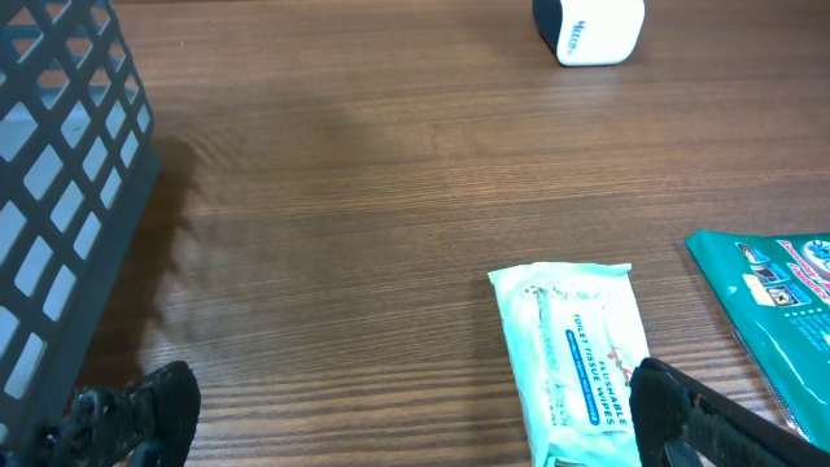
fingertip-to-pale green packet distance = 14.9 centimetres
